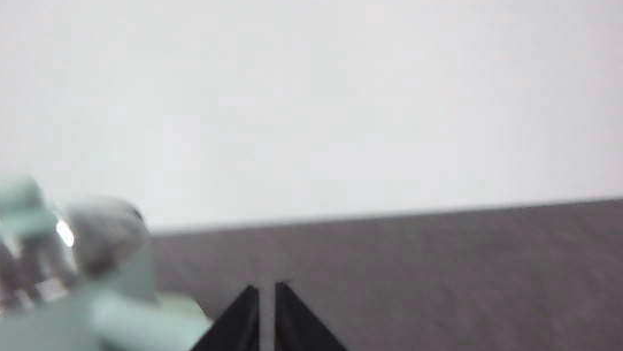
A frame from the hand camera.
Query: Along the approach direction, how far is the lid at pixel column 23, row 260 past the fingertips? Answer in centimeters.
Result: Around 17.1 cm
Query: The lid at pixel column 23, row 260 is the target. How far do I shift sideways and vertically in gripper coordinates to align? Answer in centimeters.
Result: Left: 14.6 cm, then down: 8.8 cm
